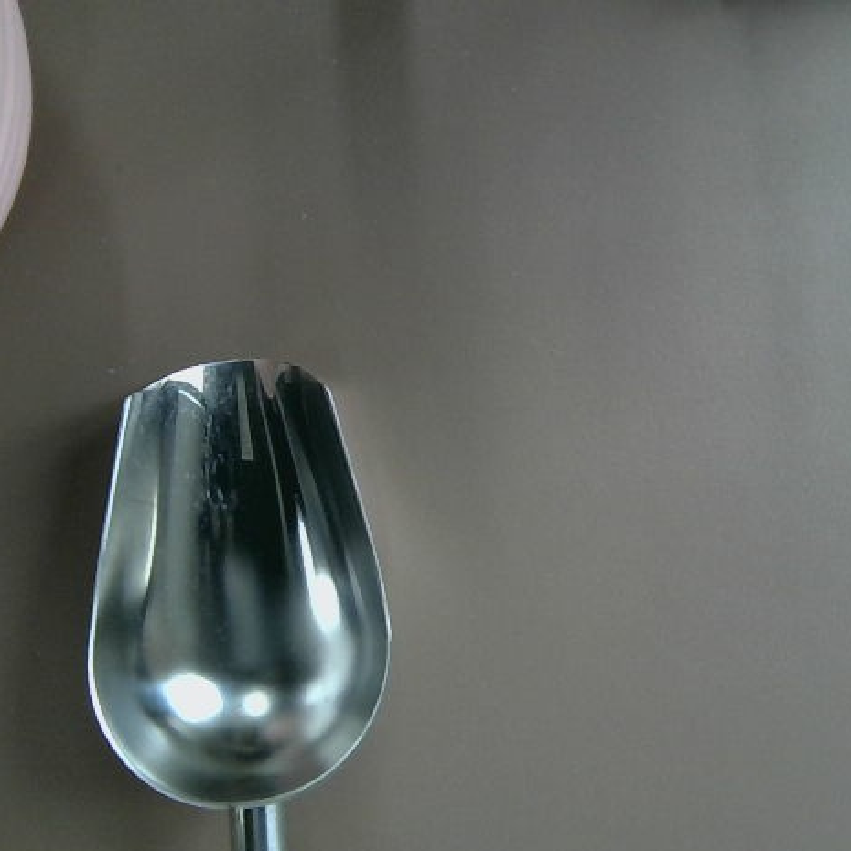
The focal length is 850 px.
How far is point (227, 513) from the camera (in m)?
0.293
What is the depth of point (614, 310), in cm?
31.6
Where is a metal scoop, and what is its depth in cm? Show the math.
Pixel: (242, 630)
Edge pixels: (221, 805), (270, 363)
Size in pixels = √((270 - 221)² + (805 - 363)²) = 445 px
Physical size ≈ 15.1 cm
Distance = focal length · physical size / size in pixels = 850 · 15.1 / 445 = 28.8 cm
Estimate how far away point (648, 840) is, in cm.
32.6
